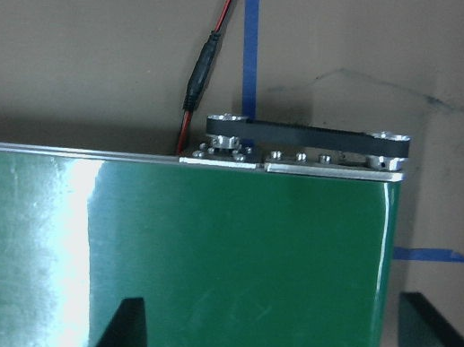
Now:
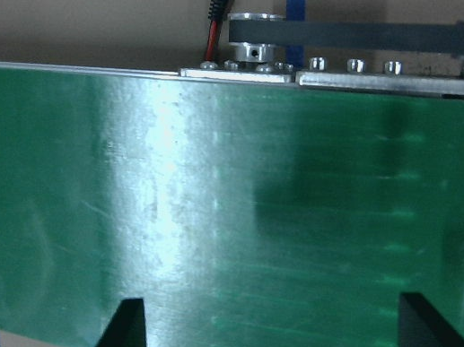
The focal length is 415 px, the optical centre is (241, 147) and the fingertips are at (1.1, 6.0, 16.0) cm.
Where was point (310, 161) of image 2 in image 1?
[273, 225]
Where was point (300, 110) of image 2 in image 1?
[267, 188]
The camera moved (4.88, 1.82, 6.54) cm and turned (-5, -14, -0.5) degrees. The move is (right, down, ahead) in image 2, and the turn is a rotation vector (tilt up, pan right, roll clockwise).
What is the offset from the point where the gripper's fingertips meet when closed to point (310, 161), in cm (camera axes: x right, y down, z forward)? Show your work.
In image 1: (273, 225)
Lens distortion: small
With the camera's turn undone = (273, 225) rotated by (5, 14, 0.5) degrees = (377, 192)
Parallax in x = 377 - 310 = 67 px
Pixels from centre = 377 - 241 = 136 px
Depth = (focal length * move right - pixels from centre * move ahead) / parallax = (415 * 4.88 - 136 * 6.54) / 67 = (2025.2 - 889.44) / 67 = 1135.76 / 67 = 17.0 cm
Right of the camera = (x - centre x) * depth / focal length = (310 - 241) * 17.0 / 415 = 2.8 cm
Down from the camera = (y - centre y) * depth / focal length = (161 - 147) * 17.0 / 415 = 0.6 cm
Offset = (right, down, depth) - fingertips = (2.8, 0.6, 17.0) - (1.1, 6.0, 16.0) = (1.7, -5.4, 1.0) cm
Is that point where the fingertips would close? no
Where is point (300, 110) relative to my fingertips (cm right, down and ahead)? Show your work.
In image 1: (267, 188)
Lens distortion: small
With the camera's turn undone = (267, 188) rotated by (5, 14, 0.5) degrees = (372, 153)
Parallax in x = 372 - 300 = 72 px
Pixels from centre = 372 - 241 = 131 px
Depth = (focal length * move right - pixels from centre * move ahead) / parallax = (415 * 4.88 - 131 * 6.54) / 72 = (2025.2 - 856.74) / 72 = 1168.46 / 72 = 16.2 cm
Right of the camera = (x - centre x) * depth / focal length = (300 - 241) * 16.2 / 415 = 2.3 cm
Down from the camera = (y - centre y) * depth / focal length = (110 - 147) * 16.2 / 415 = -1.4 cm
Offset = (right, down, depth) - fingertips = (2.3, -1.4, 16.2) - (1.1, 6.0, 16.0) = (1.2, -7.4, 0.2) cm
Is that point where the fingertips would close? no
